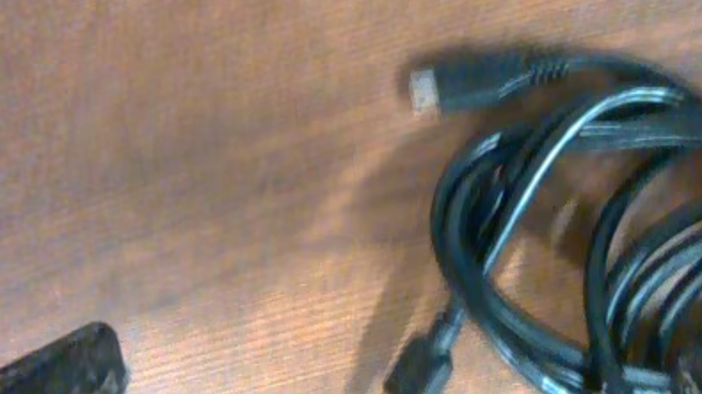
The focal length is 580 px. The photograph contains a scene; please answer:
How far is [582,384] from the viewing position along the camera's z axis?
14.2 cm

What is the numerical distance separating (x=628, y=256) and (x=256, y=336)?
4.36 inches

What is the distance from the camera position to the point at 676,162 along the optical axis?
0.542ft

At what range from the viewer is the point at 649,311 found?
16.4cm

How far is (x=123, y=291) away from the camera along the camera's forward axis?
0.612ft

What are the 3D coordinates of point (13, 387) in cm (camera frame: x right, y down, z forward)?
(-4.0, 2.3, 7.5)

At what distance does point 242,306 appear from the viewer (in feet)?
0.600

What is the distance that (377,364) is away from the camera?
17.9cm

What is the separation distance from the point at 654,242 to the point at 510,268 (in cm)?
4.3

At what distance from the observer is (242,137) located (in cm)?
18.1

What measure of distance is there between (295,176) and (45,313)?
0.288ft

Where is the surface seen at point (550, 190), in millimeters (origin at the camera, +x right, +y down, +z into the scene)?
(61, -2, 171)

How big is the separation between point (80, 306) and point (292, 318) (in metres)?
0.065

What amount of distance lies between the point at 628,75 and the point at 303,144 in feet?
0.334

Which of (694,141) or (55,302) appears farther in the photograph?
(55,302)

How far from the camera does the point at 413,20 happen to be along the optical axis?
0.571ft

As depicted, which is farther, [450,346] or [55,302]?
[55,302]

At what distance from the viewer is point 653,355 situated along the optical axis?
0.501 ft

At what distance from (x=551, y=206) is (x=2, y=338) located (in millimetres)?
173

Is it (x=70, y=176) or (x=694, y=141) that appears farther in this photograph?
(x=70, y=176)

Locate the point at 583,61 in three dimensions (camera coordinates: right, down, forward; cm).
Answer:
(7.0, -4.1, 16.6)
